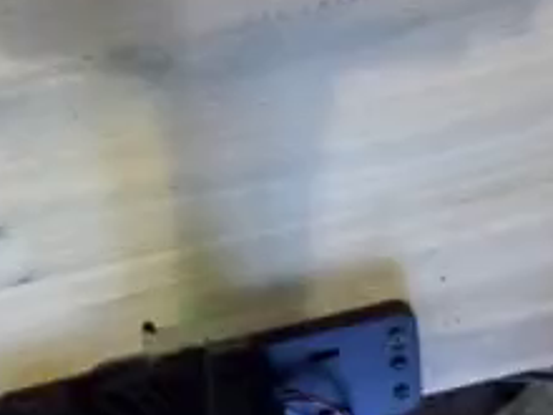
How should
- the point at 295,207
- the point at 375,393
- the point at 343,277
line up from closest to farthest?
the point at 295,207 → the point at 343,277 → the point at 375,393

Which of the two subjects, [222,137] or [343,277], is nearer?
[222,137]

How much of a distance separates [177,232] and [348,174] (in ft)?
0.24

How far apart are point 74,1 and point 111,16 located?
0.045 ft

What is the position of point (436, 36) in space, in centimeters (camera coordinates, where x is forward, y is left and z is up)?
(35.0, -5.8, 6.2)

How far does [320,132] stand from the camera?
1.195 ft

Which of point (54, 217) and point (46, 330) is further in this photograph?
point (46, 330)

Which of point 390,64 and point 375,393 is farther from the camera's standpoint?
point 375,393

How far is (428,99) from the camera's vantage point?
36.5 centimetres

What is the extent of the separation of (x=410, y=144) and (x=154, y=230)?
0.11 meters

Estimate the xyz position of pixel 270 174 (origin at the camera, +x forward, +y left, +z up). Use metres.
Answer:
(0.371, 0.003, 0.013)

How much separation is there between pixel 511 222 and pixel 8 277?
0.22m

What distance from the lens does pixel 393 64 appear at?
0.35m

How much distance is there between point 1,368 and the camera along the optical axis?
40.4 cm

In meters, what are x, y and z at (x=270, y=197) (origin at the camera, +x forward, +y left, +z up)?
(0.378, 0.003, 0.004)

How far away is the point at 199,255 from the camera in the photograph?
388 mm

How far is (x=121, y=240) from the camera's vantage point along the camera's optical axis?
14.82 inches

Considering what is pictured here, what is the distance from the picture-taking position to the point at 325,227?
39.2 centimetres

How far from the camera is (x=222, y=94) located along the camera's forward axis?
346 mm

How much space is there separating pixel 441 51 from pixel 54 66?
143 mm

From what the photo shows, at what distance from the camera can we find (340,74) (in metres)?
0.35

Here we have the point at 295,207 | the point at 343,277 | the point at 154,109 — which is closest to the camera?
the point at 154,109

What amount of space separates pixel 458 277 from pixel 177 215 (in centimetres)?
13.7
